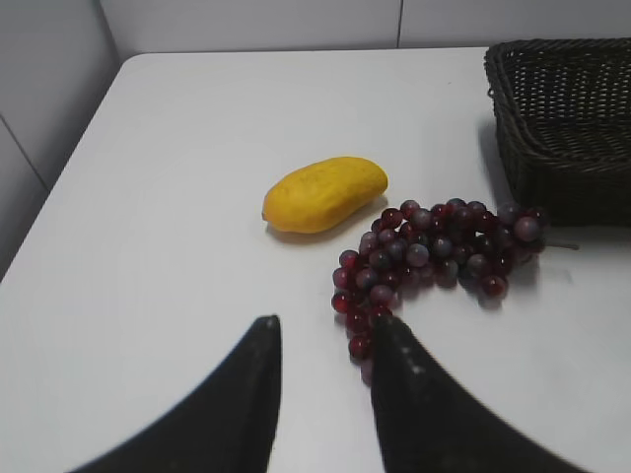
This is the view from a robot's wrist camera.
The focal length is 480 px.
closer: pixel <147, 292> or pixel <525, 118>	Pixel <147, 292>
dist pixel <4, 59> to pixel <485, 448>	527 mm
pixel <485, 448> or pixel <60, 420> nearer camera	Pixel <485, 448>
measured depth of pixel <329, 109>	582 mm
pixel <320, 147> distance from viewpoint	531 mm
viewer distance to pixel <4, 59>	452 mm
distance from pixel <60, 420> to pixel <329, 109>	413 mm
